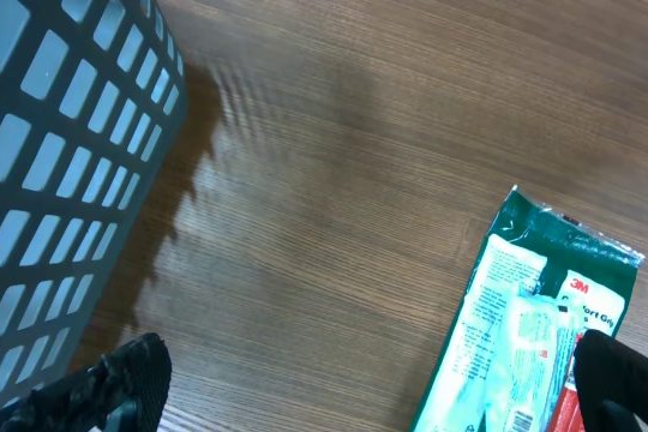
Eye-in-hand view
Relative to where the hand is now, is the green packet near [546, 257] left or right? right
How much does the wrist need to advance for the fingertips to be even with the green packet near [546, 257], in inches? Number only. 8.1
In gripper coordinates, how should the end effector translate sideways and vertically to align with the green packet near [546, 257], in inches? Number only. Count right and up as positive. (5.7, -4.0)
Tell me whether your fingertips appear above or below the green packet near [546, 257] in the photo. below
